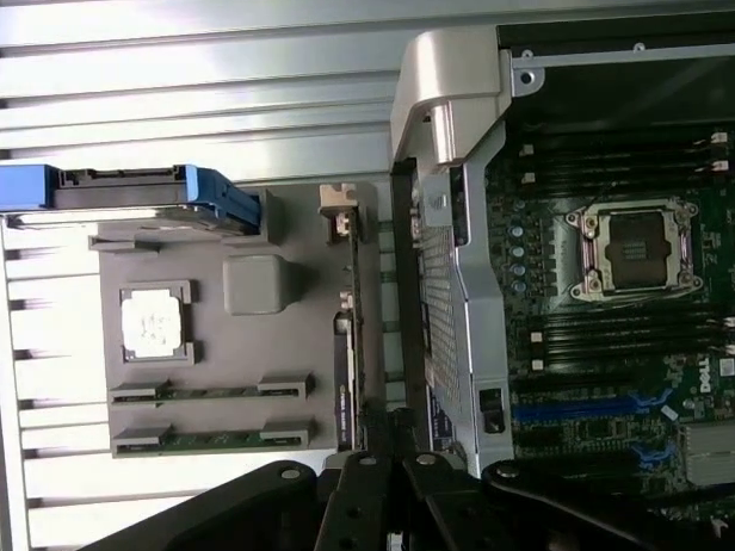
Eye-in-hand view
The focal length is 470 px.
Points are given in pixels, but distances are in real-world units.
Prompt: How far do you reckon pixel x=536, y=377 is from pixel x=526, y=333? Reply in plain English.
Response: The 3D distance between pixel x=536, y=377 and pixel x=526, y=333 comes to 1.4 in.

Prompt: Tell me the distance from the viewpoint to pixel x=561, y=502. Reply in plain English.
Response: Measured from the camera, pixel x=561, y=502 is 3.5 in away.

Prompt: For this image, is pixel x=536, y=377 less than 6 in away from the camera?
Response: no

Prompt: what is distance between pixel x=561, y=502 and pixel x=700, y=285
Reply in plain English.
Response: The distance of pixel x=561, y=502 from pixel x=700, y=285 is about 13.5 in.

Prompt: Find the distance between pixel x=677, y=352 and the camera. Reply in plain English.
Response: The camera depth at pixel x=677, y=352 is 13.9 in.

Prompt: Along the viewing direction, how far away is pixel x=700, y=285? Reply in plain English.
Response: Pixel x=700, y=285 is at a depth of 13.9 in.

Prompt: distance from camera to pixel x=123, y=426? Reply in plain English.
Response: Pixel x=123, y=426 is at a depth of 14.2 in.

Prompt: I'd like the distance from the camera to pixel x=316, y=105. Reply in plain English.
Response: Pixel x=316, y=105 sits 14.6 in from the camera.

